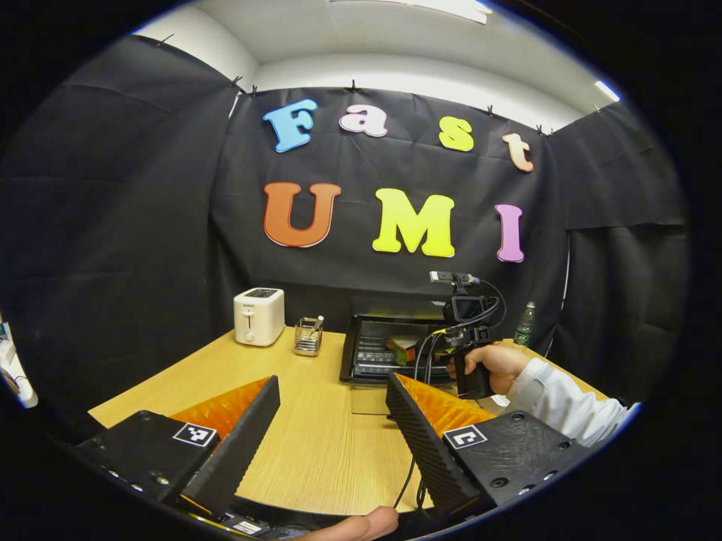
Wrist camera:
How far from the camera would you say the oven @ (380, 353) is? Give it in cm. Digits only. 56.2
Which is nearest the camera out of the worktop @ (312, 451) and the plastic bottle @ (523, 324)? worktop
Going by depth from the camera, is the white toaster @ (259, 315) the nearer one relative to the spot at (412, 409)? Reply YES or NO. NO.
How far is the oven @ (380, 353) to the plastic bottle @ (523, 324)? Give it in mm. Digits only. 457
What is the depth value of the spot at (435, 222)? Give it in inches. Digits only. 35.5
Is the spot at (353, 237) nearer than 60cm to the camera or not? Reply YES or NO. NO.
